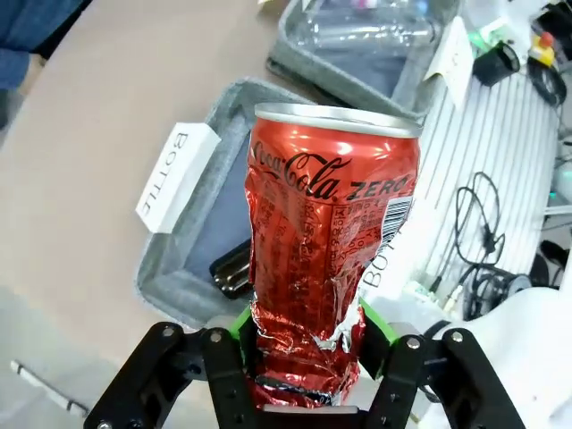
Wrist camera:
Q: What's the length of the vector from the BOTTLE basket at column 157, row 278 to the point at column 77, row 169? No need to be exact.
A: 21 cm
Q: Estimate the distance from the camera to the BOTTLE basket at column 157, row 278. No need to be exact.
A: 38 cm
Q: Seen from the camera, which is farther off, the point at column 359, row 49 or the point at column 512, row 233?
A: the point at column 512, row 233
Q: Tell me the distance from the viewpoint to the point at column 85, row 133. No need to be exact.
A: 41 cm
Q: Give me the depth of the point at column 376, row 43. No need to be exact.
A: 44 cm
